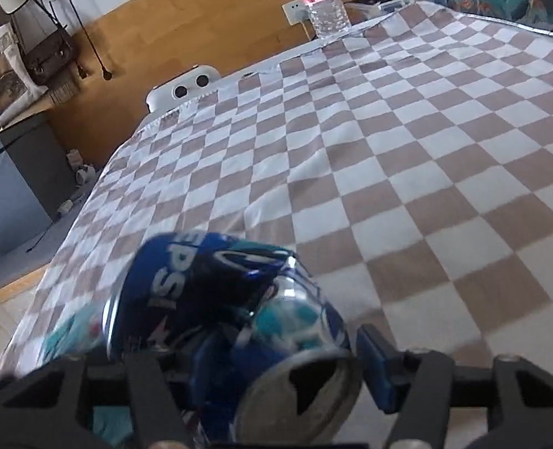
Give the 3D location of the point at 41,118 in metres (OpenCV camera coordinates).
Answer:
(-0.927, -0.417, 1.404)

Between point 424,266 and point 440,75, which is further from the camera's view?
point 440,75

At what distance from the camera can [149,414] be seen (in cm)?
6.6

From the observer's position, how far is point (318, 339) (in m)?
0.119

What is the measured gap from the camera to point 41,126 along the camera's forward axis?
4.556ft

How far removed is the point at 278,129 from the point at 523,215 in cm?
31.1

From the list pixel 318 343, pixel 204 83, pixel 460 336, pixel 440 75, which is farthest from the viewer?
pixel 204 83

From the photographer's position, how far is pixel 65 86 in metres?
1.385

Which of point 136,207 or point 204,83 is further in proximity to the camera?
point 204,83

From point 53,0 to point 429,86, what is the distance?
1462 mm

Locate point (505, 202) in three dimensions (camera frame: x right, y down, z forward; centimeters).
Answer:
(13.8, -1.4, 22.3)

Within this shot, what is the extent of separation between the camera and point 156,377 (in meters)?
0.081

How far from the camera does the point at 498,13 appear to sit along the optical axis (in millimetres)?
904

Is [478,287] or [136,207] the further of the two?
[136,207]

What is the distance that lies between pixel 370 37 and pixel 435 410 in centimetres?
66.6

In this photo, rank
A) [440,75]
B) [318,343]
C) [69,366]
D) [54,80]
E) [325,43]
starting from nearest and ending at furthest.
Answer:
1. [69,366]
2. [318,343]
3. [440,75]
4. [325,43]
5. [54,80]

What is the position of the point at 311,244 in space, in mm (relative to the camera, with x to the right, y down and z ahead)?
(23, 13, 269)

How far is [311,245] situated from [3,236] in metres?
1.470

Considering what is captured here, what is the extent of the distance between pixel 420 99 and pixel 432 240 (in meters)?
0.221

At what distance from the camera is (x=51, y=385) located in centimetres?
7.7

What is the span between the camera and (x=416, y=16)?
597mm

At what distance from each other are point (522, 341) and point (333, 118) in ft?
1.076

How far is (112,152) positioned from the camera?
1.566m
